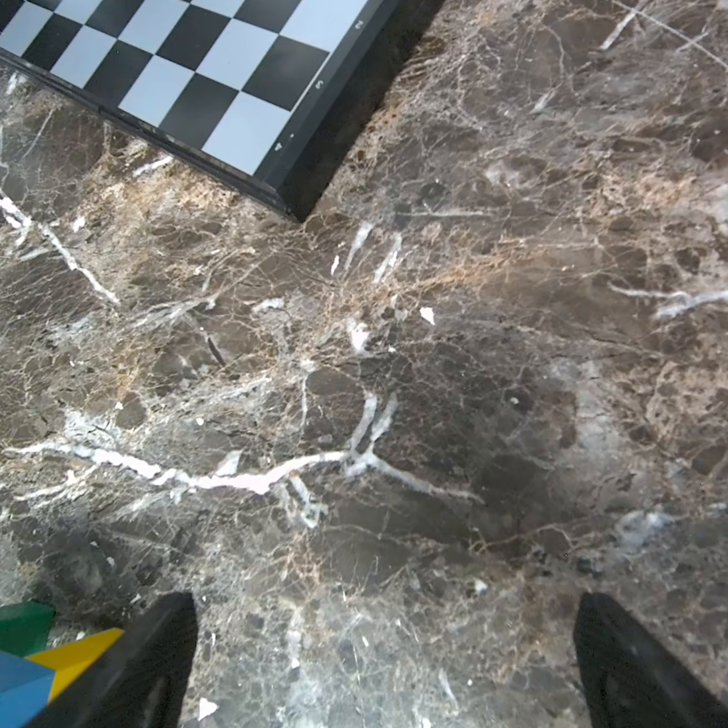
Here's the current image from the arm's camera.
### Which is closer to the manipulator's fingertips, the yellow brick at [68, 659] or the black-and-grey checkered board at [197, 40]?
the yellow brick

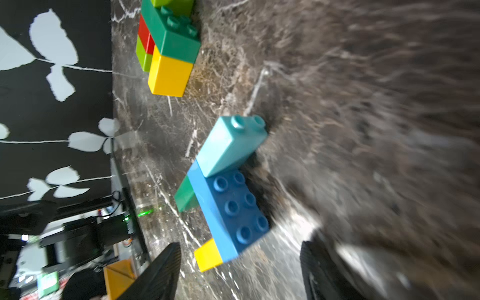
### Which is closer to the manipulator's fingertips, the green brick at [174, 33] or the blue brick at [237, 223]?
the blue brick

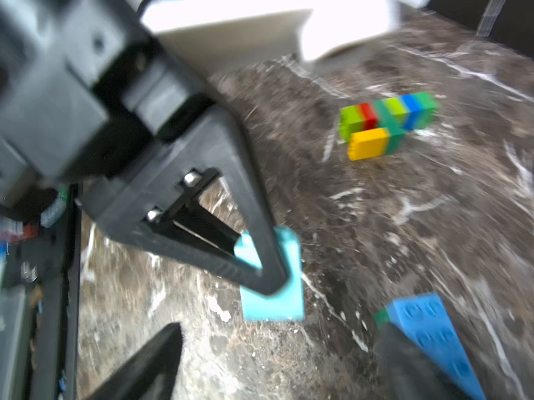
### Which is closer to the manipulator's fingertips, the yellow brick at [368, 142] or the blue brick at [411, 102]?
the yellow brick

